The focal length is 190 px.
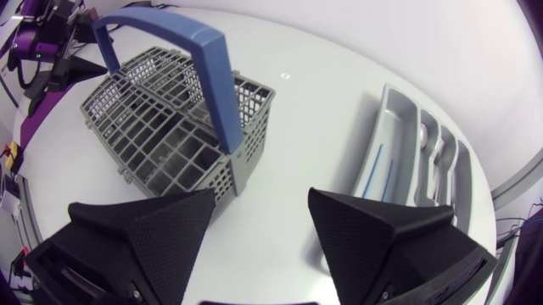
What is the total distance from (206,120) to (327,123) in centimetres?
22.9

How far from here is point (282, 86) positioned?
370 mm

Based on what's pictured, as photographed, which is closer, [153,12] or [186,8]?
[153,12]

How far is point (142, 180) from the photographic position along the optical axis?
0.402ft

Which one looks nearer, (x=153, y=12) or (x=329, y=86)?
(x=153, y=12)

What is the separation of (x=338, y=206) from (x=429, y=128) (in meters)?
0.399

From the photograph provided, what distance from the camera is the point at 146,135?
0.501 ft

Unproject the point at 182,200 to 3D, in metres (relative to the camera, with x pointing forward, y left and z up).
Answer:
(0.073, 0.034, -0.024)

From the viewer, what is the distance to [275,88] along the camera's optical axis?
0.365 m

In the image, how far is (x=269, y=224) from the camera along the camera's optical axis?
228mm

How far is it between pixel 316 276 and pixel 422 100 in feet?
1.751

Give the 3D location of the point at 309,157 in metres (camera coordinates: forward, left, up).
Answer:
(0.286, -0.069, -0.022)

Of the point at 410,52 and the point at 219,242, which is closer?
the point at 219,242

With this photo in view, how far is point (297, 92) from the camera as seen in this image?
36.2 cm

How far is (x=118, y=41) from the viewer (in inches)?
19.88

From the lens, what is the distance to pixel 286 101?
34.8 cm

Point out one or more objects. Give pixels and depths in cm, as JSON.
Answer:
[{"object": "grey drawer organizer", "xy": [398, 128], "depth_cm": 33.1}]

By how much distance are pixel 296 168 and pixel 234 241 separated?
5.24 inches
